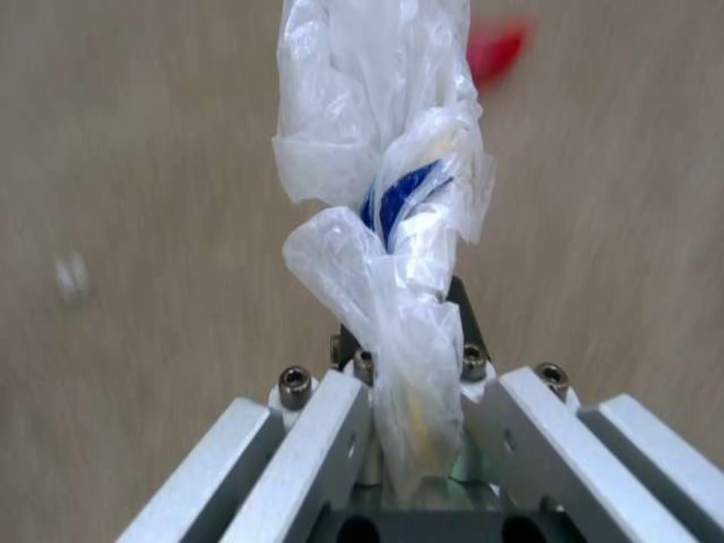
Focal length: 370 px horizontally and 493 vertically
the point at <240, 322> vs the point at <381, 165> closest: The point at <381, 165>
the point at <91, 198> vs the point at <586, 244> closest: The point at <586, 244>
the point at <562, 194> vs the point at <115, 511> closest: The point at <115, 511>
the point at <91, 410> camera depth: 321 mm
range the point at <562, 194> to the point at <240, 322>: 318 mm
dist the point at <91, 198> to the point at <381, 165>: 459 mm
3D distance between the point at <91, 410> and the point at <115, 511>: 77 mm
